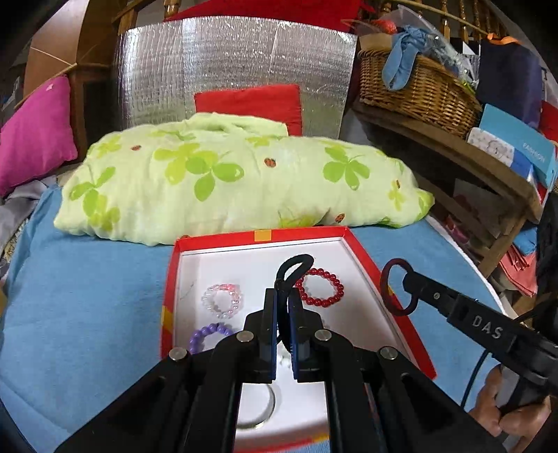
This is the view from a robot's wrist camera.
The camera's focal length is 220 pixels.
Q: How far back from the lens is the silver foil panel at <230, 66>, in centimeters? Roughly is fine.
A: 62 cm
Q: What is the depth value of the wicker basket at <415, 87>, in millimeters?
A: 413 mm
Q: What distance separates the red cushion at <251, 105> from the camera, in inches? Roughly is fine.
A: 27 in
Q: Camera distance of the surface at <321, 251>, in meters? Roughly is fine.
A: 0.32 m
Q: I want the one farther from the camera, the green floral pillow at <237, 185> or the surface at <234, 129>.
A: the surface at <234, 129>
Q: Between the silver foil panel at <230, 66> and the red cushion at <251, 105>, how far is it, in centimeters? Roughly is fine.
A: 20 cm
